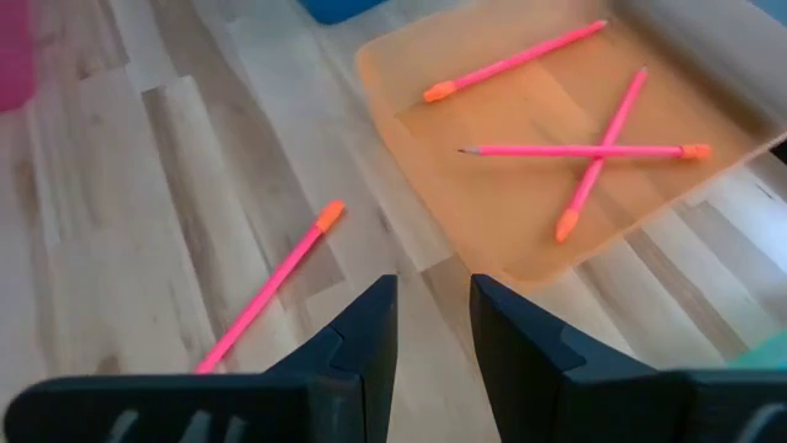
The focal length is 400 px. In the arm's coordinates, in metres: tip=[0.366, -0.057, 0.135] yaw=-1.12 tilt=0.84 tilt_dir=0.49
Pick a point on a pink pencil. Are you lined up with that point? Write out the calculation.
Pink pencil: at (332, 211)
Going straight down, the gripper lands at: (431, 364)
Gap right in the picture ~ -0.066 m
Gap up in the picture ~ 0.101 m
Picture right, in the arm's axes = (cos(yaw), sin(yaw)) = (cos(-1.12), sin(-1.12)) = (0.436, -0.900)
Picture up, in the arm's axes = (-sin(yaw), cos(yaw)) = (0.900, 0.436)
Move = gap right * picture right + gap up * picture up = -0.066 * (0.436, -0.900) + 0.101 * (0.900, 0.436) = (0.062, 0.103) m
Goal = tip + move = (0.366, -0.057) + (0.062, 0.103) = (0.428, 0.046) m
Length of the move = sqrt(0.062**2 + 0.103**2) = 0.120 m
Lined up (within 0.02 m)? 0.120 >= 0.02, so no
